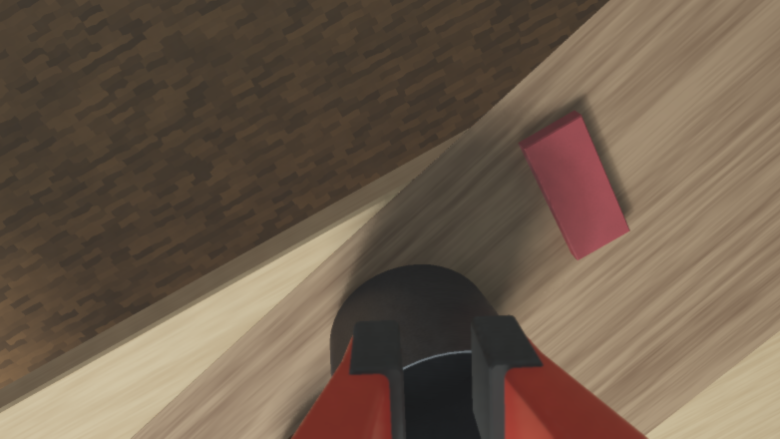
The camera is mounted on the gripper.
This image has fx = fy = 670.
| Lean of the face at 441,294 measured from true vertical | 3° |
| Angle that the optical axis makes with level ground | 63° |
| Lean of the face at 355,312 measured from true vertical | 4° |
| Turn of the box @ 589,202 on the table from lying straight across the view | 61° |
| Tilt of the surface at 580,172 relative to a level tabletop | 0° |
